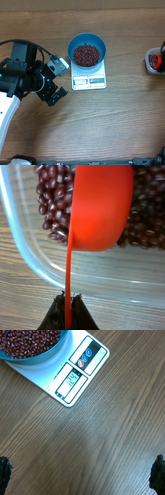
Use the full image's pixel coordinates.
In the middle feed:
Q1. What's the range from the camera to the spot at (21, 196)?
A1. 6.6 inches

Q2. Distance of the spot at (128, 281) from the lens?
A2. 7.0 inches

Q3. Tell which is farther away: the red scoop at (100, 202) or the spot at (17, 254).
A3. the spot at (17, 254)

